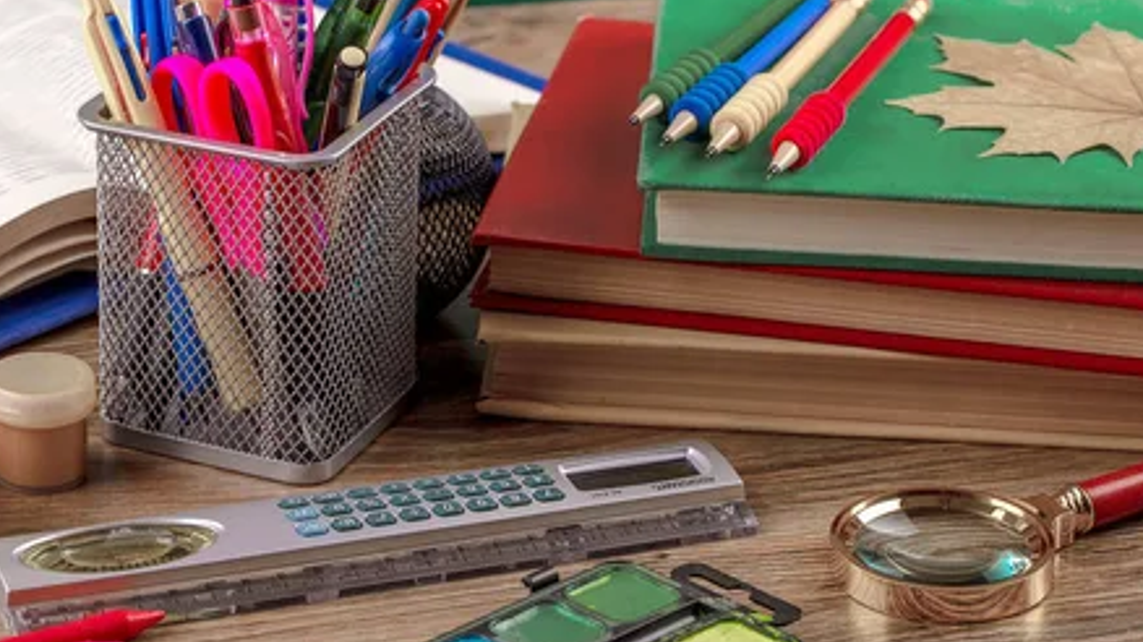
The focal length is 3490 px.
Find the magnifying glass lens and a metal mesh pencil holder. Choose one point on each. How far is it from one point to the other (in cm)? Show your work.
Magnifying glass lens: at (943, 546), depth ≈ 96.6 cm
Metal mesh pencil holder: at (259, 290), depth ≈ 99.7 cm
Difference across the image ≈ 20.3 cm
Depth difference = 99.7 − 96.6 = 3.1 cm
Distance = √(difference across the image² + depth difference²) = √(20.3² + 3.1²) = 20.5 cm
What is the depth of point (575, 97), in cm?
116.8
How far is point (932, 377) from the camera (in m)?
1.04
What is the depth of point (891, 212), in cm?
101.7
